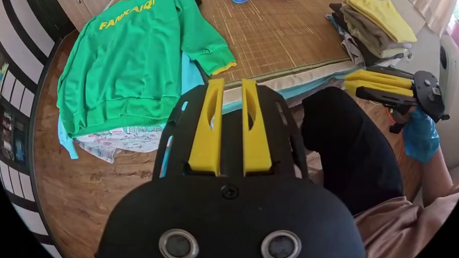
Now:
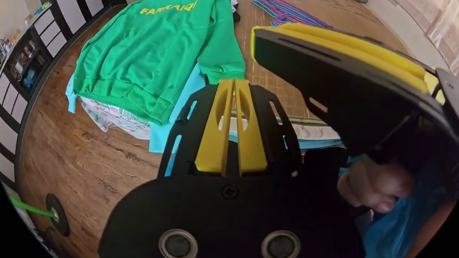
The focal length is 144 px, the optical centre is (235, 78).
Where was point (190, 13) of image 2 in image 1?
[152, 10]
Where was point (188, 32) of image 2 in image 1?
[160, 28]
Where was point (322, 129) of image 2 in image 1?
[311, 72]
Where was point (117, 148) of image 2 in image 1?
[129, 173]
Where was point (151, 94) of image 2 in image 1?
[151, 98]
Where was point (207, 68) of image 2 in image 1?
[194, 53]
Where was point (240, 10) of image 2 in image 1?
out of view
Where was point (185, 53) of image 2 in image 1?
[167, 48]
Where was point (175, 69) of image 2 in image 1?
[164, 66]
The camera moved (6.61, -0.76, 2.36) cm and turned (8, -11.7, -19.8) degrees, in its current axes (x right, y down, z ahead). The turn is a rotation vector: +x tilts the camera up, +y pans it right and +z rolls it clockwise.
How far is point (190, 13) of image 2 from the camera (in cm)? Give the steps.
Same point in image 1: (152, 10)
Lens distortion: too large to triangulate
Depth ≈ 59.2 cm
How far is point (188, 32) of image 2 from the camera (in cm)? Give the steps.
Same point in image 1: (160, 28)
Lens distortion: too large to triangulate
Depth ≈ 49.4 cm
